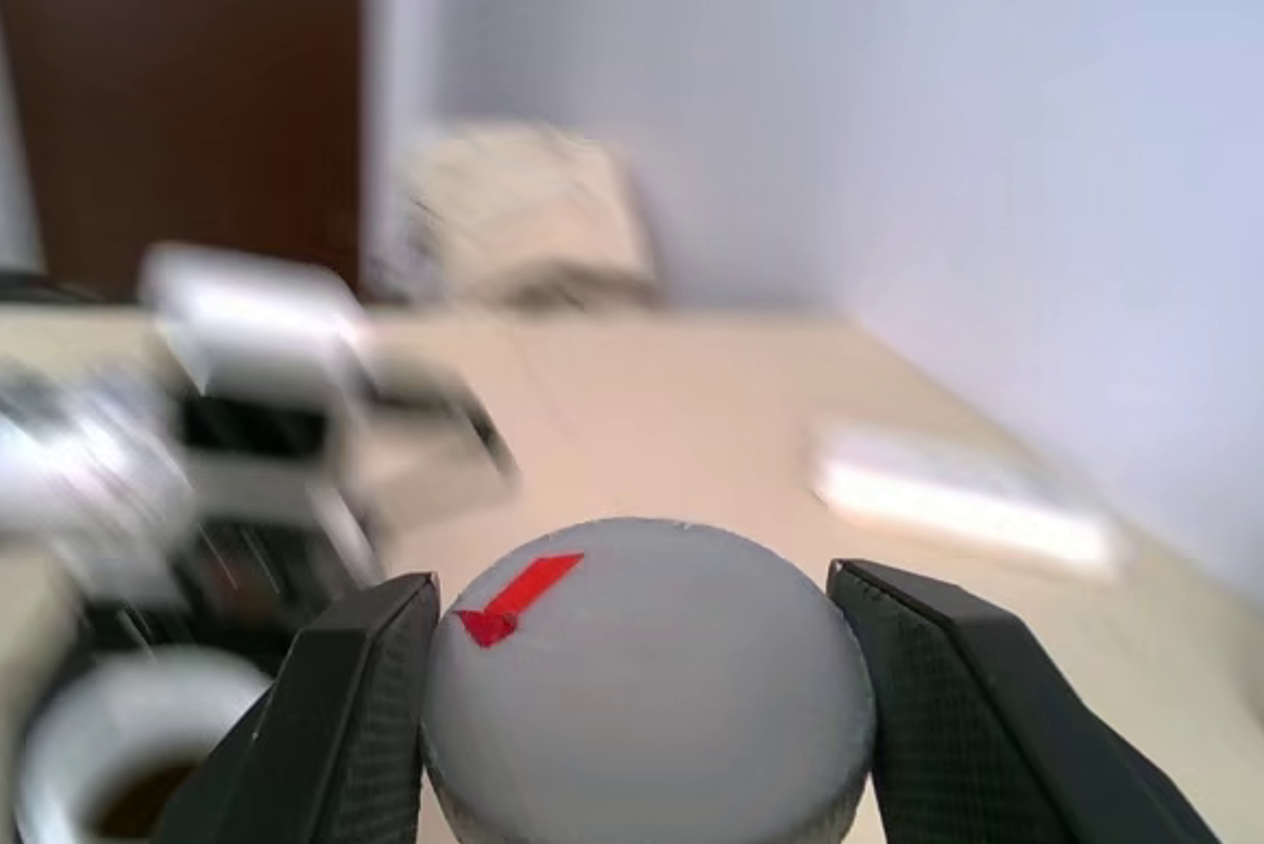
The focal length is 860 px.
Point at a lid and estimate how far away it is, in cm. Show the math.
Position in the image: (639, 718)
Opposite edges: (428, 695), (871, 754)
Apparent span = sqrt((871 - 428)^2 + (754 - 695)^2) = 447 px
Real span: about 4.4 cm
Distance = focal length * real span / apparent span = 860 * 4.4 / 447 = 8.5 cm
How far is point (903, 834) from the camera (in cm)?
8.2
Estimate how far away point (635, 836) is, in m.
0.08
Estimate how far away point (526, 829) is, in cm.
7.7
